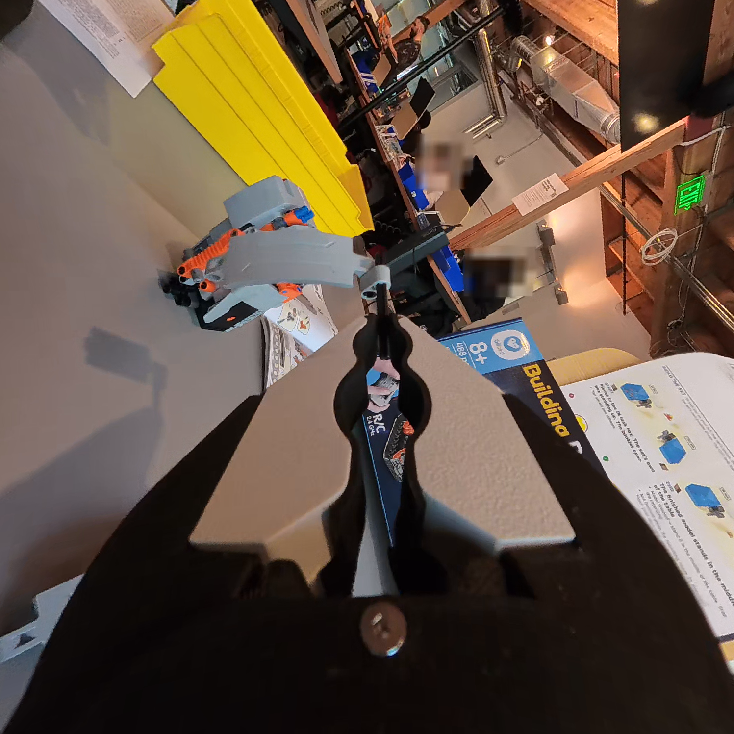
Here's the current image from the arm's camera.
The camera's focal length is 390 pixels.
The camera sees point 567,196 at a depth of 341.3 cm.
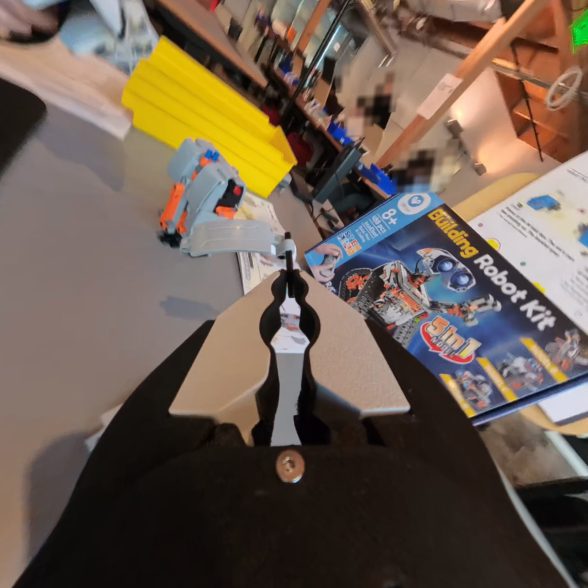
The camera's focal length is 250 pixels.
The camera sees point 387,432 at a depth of 6.0 cm.
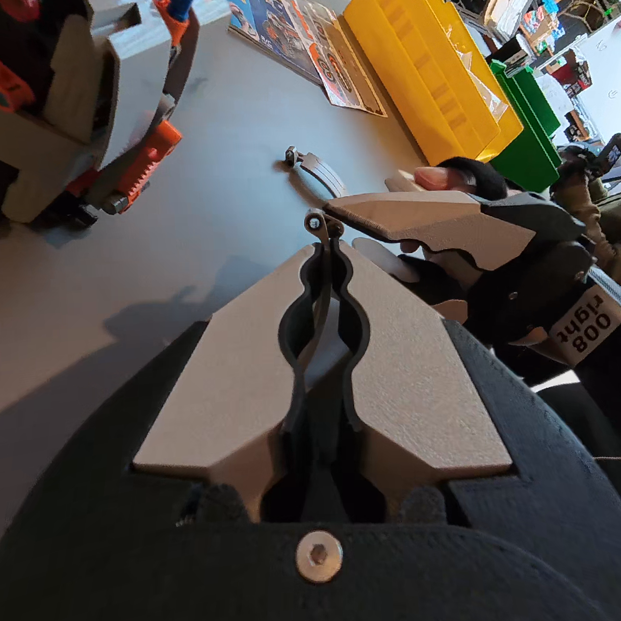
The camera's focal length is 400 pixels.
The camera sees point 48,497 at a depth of 6.6 cm.
